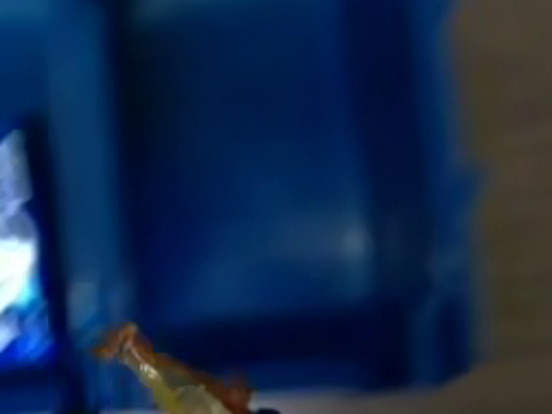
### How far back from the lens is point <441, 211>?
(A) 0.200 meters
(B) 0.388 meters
(A) 0.200 meters

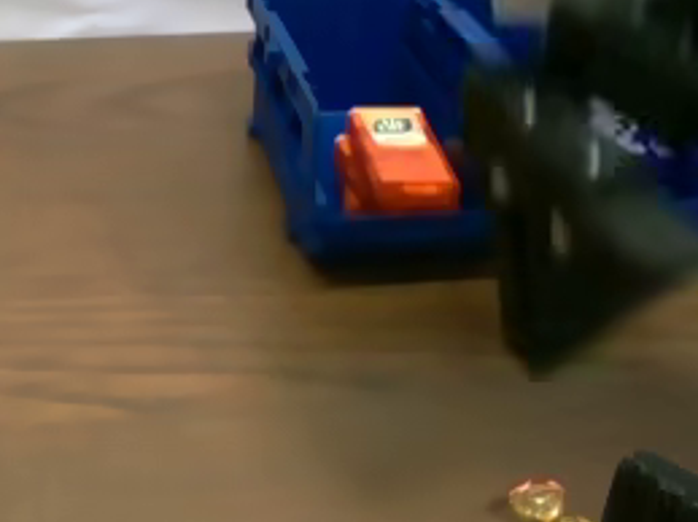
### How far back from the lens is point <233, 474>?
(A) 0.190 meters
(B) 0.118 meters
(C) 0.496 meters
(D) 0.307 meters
(D) 0.307 meters

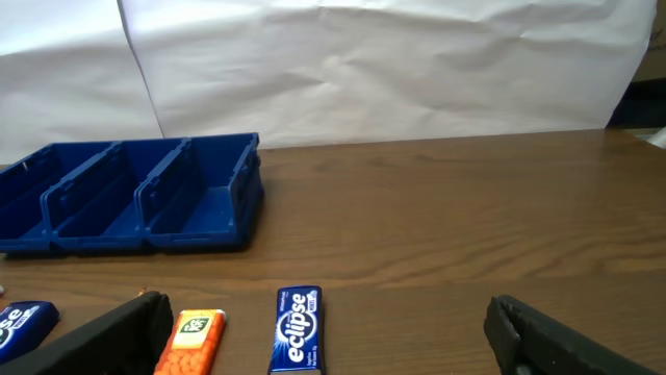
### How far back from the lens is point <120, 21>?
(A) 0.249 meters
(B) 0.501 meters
(B) 0.501 meters

